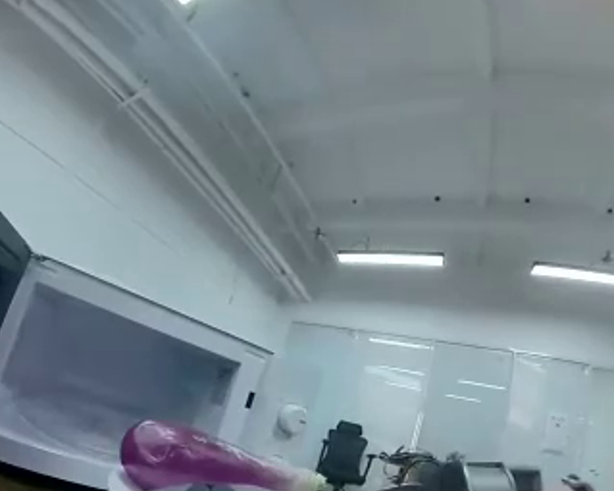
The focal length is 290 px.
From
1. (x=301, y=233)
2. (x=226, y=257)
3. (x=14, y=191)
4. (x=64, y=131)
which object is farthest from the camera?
(x=301, y=233)

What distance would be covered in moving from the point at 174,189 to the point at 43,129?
1.377m

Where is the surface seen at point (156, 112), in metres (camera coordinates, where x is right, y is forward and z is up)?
(-1.116, 2.163, 1.141)

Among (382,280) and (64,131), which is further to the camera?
(382,280)

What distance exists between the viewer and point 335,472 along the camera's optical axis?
2.667 meters

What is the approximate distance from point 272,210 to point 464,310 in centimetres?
296.4

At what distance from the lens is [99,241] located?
2.058 m

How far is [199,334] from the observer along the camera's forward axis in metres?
0.326

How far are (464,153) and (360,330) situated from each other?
2.574m

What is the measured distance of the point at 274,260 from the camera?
389.2 cm

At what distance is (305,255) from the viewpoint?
4.734 metres

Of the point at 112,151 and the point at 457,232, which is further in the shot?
the point at 457,232

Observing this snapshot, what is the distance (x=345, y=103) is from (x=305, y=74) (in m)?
0.483

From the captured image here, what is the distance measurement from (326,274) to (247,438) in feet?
15.028

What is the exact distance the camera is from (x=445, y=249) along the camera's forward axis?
423.1cm

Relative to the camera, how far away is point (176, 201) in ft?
9.470

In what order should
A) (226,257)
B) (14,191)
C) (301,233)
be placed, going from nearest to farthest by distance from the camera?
(14,191)
(226,257)
(301,233)

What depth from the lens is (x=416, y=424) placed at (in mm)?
3263

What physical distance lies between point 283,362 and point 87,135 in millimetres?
2661

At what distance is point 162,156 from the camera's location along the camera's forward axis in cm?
276.0

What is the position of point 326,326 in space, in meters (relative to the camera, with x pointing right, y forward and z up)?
(0.320, 4.341, -1.187)

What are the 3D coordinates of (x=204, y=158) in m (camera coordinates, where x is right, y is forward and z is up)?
(-0.878, 2.600, 0.823)
